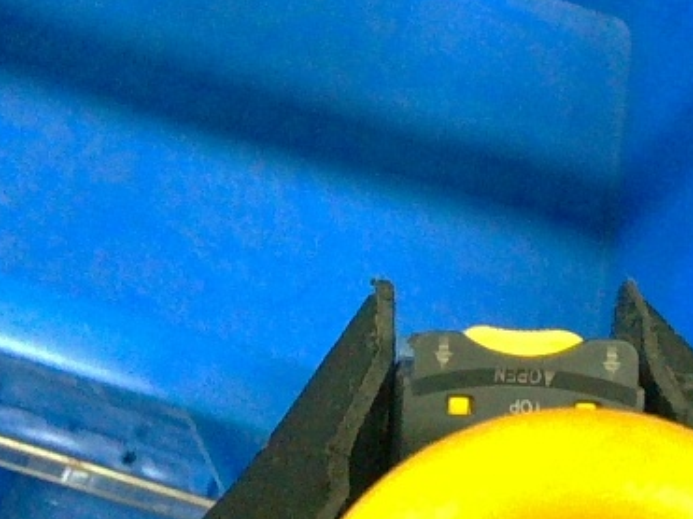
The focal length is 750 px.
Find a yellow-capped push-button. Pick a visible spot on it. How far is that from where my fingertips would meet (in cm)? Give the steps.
Where the fingertips would meet: pixel (502, 319), depth: about 10.1 cm
Yellow-capped push-button: pixel (525, 344), depth: about 9.1 cm
Forward = object depth - fingertip depth = 9.1 - 10.1 = -1.0 cm
Right of the fingertips: about 0.2 cm
Down from the fingertips: about 0.1 cm
Distance = sqrt(forward^2 + right^2 + down^2) = sqrt((-1.0)^2 + 0.2^2 + 0.1^2) = 1.0 cm
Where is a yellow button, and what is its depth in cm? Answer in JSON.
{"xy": [460, 406], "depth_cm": 8.6}
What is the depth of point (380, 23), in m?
0.420
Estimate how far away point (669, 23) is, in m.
0.371
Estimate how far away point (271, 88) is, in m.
0.389
